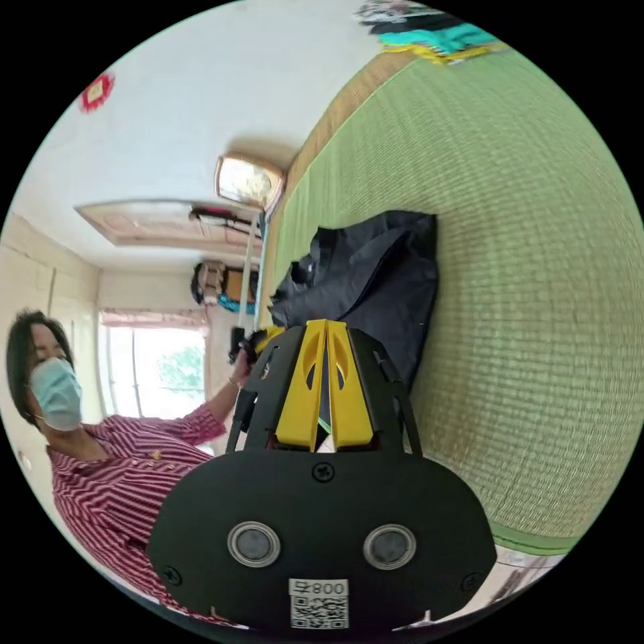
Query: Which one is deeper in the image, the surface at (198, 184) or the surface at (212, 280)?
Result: the surface at (212, 280)
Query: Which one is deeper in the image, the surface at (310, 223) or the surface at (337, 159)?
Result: the surface at (310, 223)
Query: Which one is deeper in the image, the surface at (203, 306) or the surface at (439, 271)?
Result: the surface at (203, 306)
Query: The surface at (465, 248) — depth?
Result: approx. 15.3 cm
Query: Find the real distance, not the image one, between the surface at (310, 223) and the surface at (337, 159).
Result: approx. 20.6 cm
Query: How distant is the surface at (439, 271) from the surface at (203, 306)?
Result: approx. 338.9 cm
